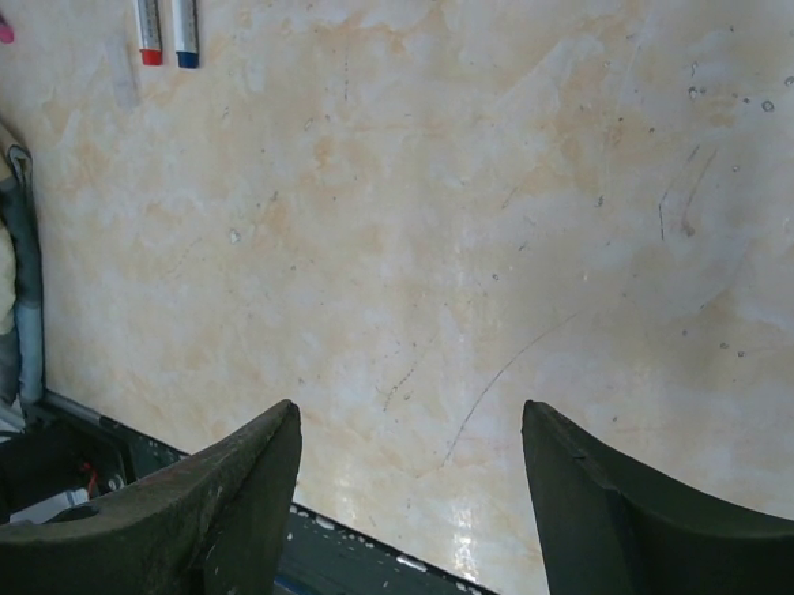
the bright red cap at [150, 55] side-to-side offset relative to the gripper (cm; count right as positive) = -14.8
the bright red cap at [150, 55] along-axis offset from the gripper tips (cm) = 22.4
